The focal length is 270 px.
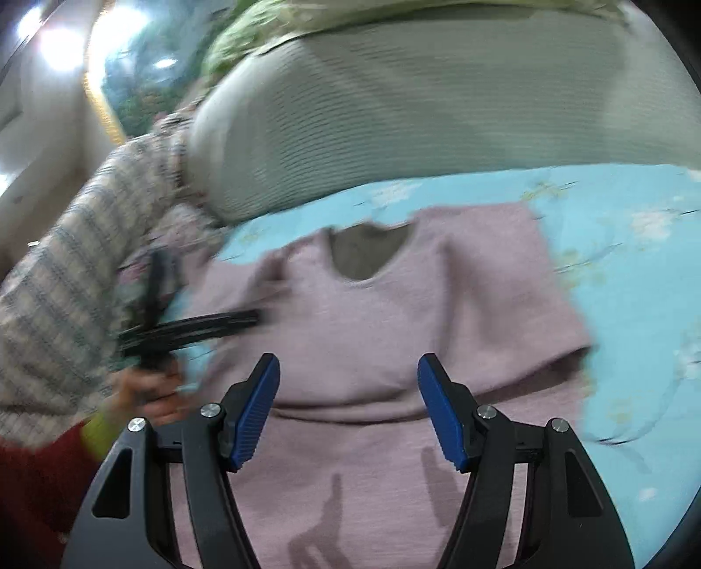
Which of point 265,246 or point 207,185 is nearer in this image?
point 265,246

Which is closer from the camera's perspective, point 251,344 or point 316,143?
point 251,344

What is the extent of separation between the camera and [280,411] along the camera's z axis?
23.8cm

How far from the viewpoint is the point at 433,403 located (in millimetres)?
88

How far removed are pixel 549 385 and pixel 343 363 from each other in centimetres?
17.8

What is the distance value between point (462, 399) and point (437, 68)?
42.2 cm

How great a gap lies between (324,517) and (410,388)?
12.2cm

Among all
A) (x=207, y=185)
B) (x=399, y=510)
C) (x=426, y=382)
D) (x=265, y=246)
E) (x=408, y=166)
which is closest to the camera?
(x=426, y=382)

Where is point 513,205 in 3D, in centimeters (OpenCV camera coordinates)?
(18.6, -9.6, 25.4)

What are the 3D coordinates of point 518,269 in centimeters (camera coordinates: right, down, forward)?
(15.6, -1.8, 21.3)

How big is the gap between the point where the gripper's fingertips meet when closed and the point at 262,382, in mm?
50

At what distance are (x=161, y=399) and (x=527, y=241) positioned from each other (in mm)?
402

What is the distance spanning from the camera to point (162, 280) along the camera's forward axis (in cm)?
20.8

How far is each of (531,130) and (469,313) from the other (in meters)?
0.31

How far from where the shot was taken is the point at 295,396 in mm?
236

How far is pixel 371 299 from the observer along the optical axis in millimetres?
288

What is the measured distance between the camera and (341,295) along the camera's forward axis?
0.31m

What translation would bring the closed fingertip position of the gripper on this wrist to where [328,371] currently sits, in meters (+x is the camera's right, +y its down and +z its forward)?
(-0.021, 0.040, 0.115)

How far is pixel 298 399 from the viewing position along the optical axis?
233 millimetres

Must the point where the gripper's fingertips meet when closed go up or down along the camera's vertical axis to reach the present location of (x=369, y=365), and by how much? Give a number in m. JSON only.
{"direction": "down", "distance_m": 0.031}

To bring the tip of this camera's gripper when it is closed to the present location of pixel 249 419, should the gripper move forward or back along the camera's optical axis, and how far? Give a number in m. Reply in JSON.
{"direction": "back", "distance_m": 0.055}

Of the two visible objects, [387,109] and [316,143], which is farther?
[316,143]

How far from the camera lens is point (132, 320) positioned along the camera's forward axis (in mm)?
189

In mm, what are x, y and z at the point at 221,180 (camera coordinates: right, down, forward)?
(-322, -275, 584)

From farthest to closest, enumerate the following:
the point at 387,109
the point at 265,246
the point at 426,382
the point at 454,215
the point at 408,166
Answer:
1. the point at 265,246
2. the point at 408,166
3. the point at 387,109
4. the point at 454,215
5. the point at 426,382

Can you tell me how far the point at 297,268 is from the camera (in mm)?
388

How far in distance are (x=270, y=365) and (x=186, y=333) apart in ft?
0.55
